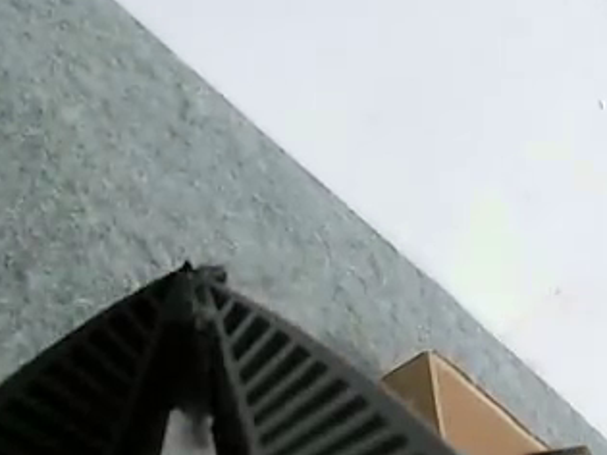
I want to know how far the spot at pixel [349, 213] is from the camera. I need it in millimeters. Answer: 537 mm
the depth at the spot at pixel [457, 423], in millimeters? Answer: 432 mm
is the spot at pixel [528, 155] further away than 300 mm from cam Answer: yes
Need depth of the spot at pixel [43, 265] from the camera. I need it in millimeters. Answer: 292 mm
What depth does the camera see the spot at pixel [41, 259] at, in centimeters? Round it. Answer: 29 cm
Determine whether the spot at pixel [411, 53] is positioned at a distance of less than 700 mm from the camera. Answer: yes
